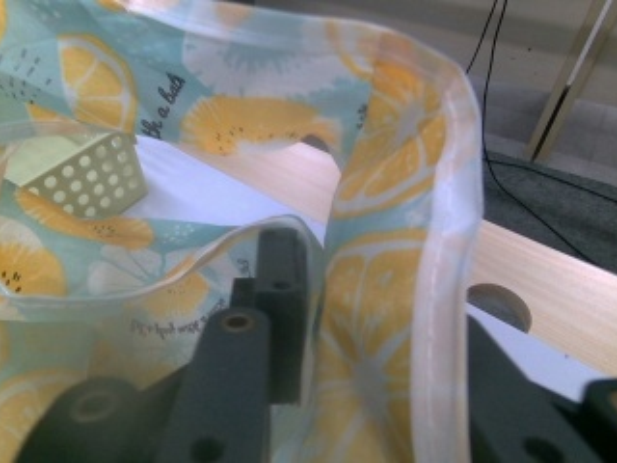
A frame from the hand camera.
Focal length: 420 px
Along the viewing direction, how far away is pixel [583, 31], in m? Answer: 1.128 m from the camera.
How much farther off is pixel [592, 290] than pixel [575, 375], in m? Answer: Just about 0.068 m.
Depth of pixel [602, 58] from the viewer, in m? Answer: It's about 1.149 m away.
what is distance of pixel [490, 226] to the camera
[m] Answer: Somewhere near 0.365 m.
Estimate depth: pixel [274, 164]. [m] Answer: 0.415 m or so.
